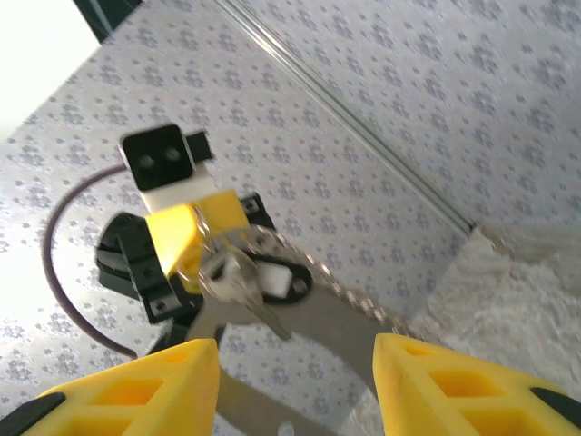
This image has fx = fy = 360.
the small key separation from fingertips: 0.084m.
